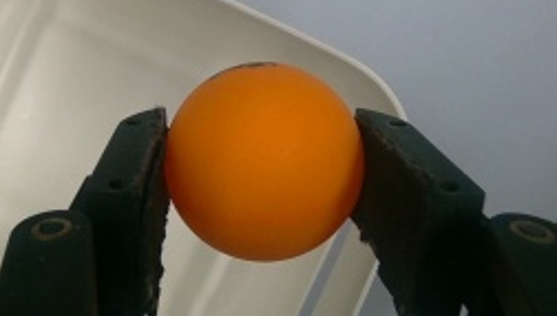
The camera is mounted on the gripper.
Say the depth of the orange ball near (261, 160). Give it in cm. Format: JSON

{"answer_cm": 7.7}

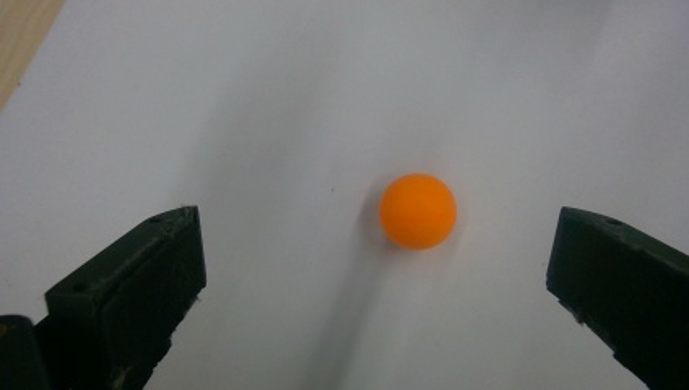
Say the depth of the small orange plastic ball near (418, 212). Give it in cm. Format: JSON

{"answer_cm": 17.7}

